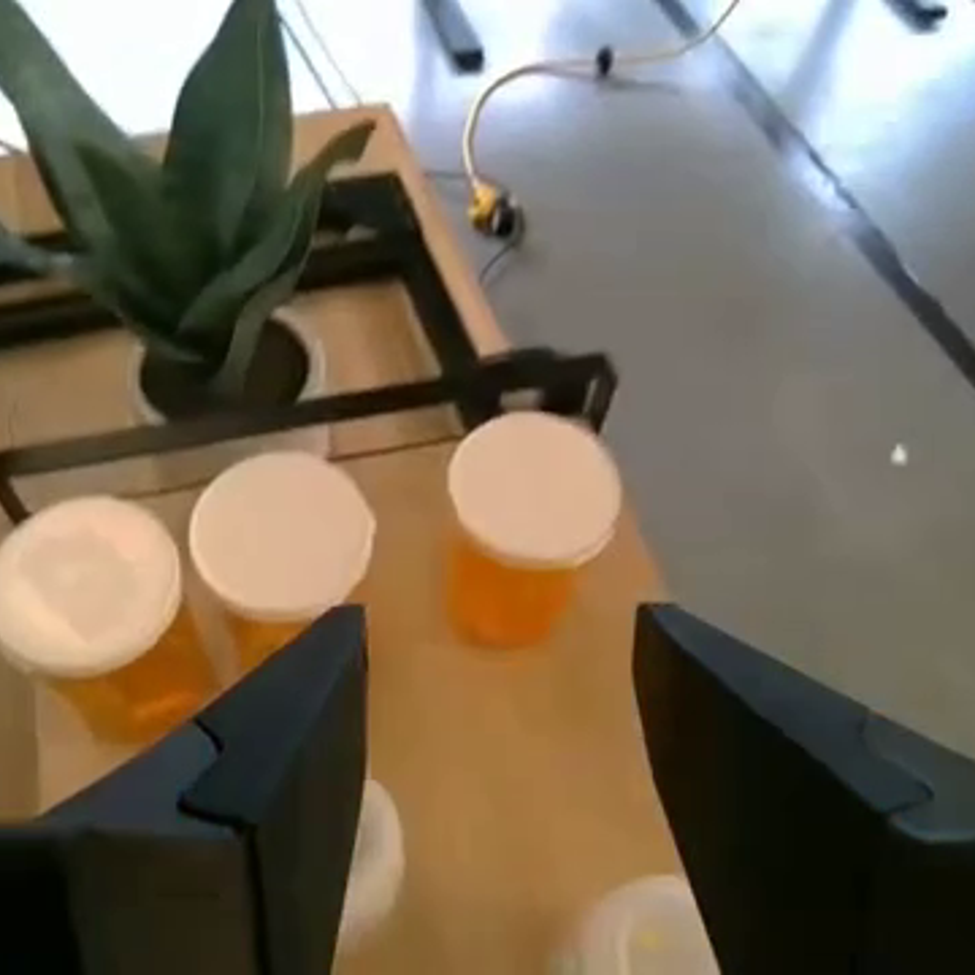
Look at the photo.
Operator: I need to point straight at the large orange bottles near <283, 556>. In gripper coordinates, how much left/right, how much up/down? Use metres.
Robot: left 0.046 metres / down 0.034 metres
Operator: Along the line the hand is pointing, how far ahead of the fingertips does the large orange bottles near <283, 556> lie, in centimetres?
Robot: 9.7 centimetres
